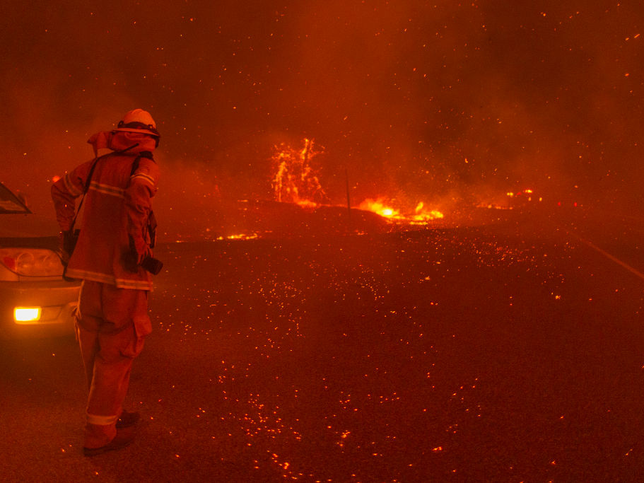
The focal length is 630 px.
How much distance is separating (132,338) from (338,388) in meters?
1.64

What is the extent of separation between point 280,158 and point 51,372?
75.5 ft

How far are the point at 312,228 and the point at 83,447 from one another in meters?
14.7

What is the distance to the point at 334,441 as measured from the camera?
360cm

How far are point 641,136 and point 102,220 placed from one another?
55.0m

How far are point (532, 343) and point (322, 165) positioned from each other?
2190 cm

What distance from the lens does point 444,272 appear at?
9.63 metres

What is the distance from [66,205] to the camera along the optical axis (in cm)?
358

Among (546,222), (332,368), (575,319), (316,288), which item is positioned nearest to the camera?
(332,368)

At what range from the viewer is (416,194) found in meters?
34.8

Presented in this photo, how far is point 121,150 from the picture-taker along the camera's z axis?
3.45 m

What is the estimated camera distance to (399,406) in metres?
4.16

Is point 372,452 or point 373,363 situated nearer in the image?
point 372,452

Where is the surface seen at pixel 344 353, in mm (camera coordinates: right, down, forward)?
(192, 951, 5383)

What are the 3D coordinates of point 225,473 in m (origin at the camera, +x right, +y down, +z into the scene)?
(-0.48, 1.16, 3.16)

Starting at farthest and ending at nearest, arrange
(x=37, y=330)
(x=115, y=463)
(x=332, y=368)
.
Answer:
(x=332, y=368)
(x=37, y=330)
(x=115, y=463)

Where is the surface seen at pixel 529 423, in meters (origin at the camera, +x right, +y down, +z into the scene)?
(1.26, 1.11, 3.87)

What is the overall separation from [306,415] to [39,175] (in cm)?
1560

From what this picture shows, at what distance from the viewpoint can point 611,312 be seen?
23.3ft

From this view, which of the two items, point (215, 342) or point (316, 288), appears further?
point (316, 288)

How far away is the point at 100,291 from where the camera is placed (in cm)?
340

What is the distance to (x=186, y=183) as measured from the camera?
71.7 ft

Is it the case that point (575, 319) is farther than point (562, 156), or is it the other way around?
point (562, 156)
